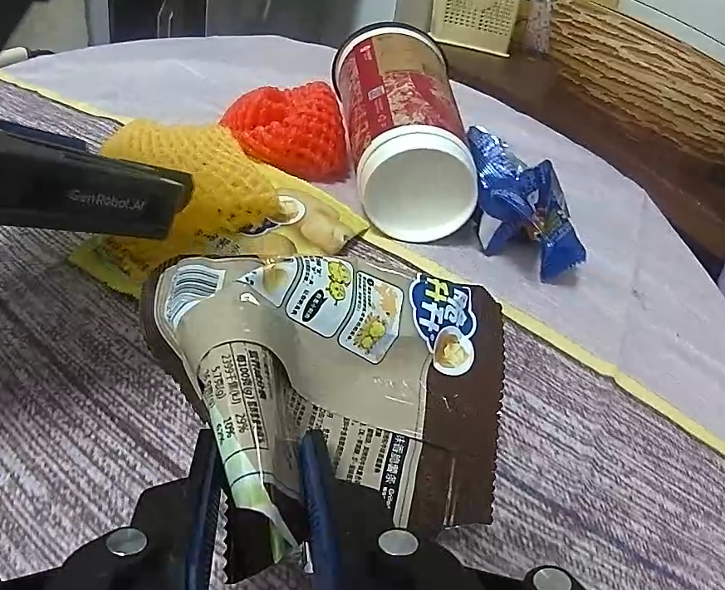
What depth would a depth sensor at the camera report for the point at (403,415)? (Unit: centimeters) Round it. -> 14 cm.
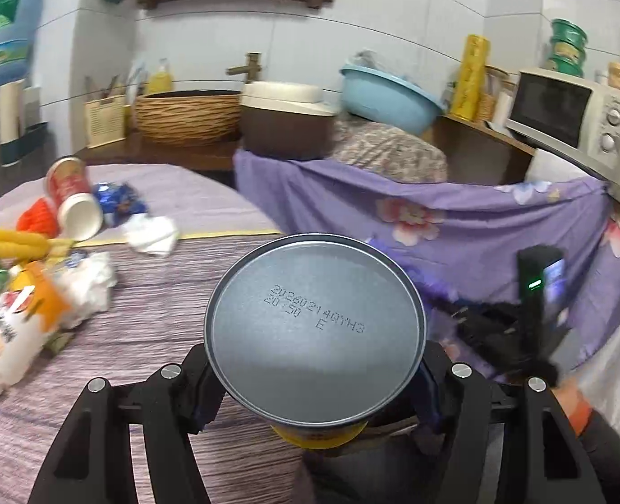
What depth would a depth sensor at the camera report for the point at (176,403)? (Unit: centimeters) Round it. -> 7 cm.
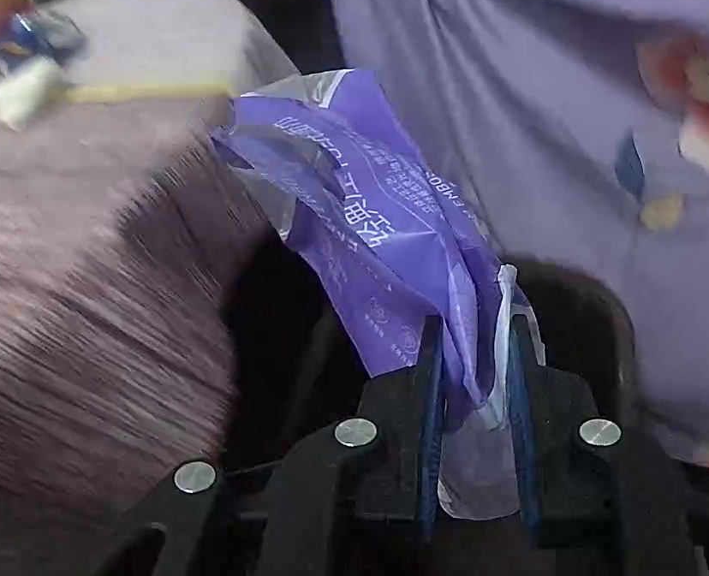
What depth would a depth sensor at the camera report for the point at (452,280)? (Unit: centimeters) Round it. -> 12 cm.
